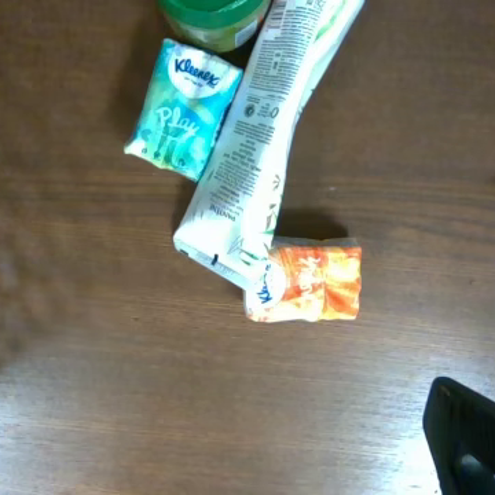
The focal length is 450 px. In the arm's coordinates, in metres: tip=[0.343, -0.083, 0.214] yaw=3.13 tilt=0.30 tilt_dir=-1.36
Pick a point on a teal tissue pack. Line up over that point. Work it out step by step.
Teal tissue pack: at (194, 84)
Going straight down, the gripper lands at: (228, 254)
Offset right in the picture: about -0.022 m
Offset up in the picture: about 0.103 m
Picture right, in the arm's axes = (cos(yaw), sin(yaw)) = (cos(3.13), sin(3.13)) = (-1.000, 0.012)
Picture up, in the arm's axes = (-sin(yaw), cos(yaw)) = (-0.012, -1.000)
Move = offset right * picture right + offset up * picture up = -0.022 * (-1.000, 0.012) + 0.103 * (-0.012, -1.000) = (0.021, -0.103) m
Target = tip + move = (0.343, -0.083) + (0.021, -0.103) = (0.364, -0.186) m
Distance to move = sqrt(0.021^2 + (-0.103)^2) = 0.105 m
Lined up to begin with (within 0.02 m)? 0.105 >= 0.02, so no
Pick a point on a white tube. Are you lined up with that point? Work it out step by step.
White tube: at (224, 233)
Going straight down, the gripper lands at: (228, 254)
Offset right in the picture: about -0.002 m
Offset up in the picture: about 0.014 m
Picture right, in the arm's axes = (cos(yaw), sin(yaw)) = (cos(3.13), sin(3.13)) = (-1.000, 0.012)
Picture up, in the arm's axes = (-sin(yaw), cos(yaw)) = (-0.012, -1.000)
Move = offset right * picture right + offset up * picture up = -0.002 * (-1.000, 0.012) + 0.014 * (-0.012, -1.000) = (0.002, -0.014) m
Target = tip + move = (0.343, -0.083) + (0.002, -0.014) = (0.345, -0.097) m
Distance to move = sqrt(0.002^2 + (-0.014)^2) = 0.014 m
Lined up (within 0.02 m)? 0.014 < 0.02, so yes
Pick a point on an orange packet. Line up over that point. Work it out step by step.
Orange packet: at (307, 290)
Going straight down, the gripper lands at: (228, 254)
Offset right in the picture: about 0.051 m
Offset up in the picture: about -0.024 m
Picture right, in the arm's axes = (cos(yaw), sin(yaw)) = (cos(3.13), sin(3.13)) = (-1.000, 0.012)
Picture up, in the arm's axes = (-sin(yaw), cos(yaw)) = (-0.012, -1.000)
Move = offset right * picture right + offset up * picture up = 0.051 * (-1.000, 0.012) + (-0.024) * (-0.012, -1.000) = (-0.051, 0.025) m
Target = tip + move = (0.343, -0.083) + (-0.051, 0.025) = (0.292, -0.058) m
Distance to move = sqrt((-0.051)^2 + 0.025^2) = 0.057 m
Lined up to begin with (within 0.02 m)? 0.057 >= 0.02, so no
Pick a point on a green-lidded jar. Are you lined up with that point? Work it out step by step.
Green-lidded jar: at (217, 22)
Going straight down, the gripper lands at: (228, 254)
Offset right in the picture: about -0.006 m
Offset up in the picture: about 0.125 m
Picture right, in the arm's axes = (cos(yaw), sin(yaw)) = (cos(3.13), sin(3.13)) = (-1.000, 0.012)
Picture up, in the arm's axes = (-sin(yaw), cos(yaw)) = (-0.012, -1.000)
Move = offset right * picture right + offset up * picture up = -0.006 * (-1.000, 0.012) + 0.125 * (-0.012, -1.000) = (0.005, -0.125) m
Target = tip + move = (0.343, -0.083) + (0.005, -0.125) = (0.348, -0.208) m
Distance to move = sqrt(0.005^2 + (-0.125)^2) = 0.125 m
Lined up (within 0.02 m)? 0.125 >= 0.02, so no
